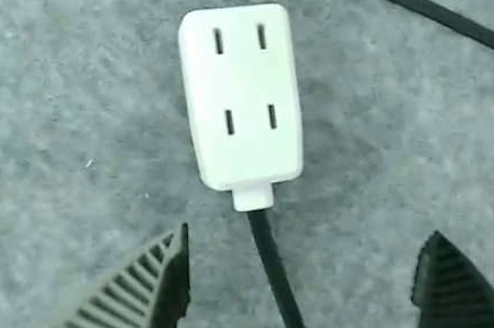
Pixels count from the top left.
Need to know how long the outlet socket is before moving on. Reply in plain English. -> Probably 0.057 m.
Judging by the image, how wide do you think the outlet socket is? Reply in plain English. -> 0.031 m
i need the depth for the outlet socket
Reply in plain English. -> Approximately 0.140 m.
